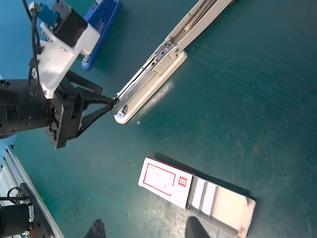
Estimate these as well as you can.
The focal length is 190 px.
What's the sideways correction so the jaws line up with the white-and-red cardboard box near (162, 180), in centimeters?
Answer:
right 3.0
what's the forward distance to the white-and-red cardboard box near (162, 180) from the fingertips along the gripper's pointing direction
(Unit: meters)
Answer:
0.124
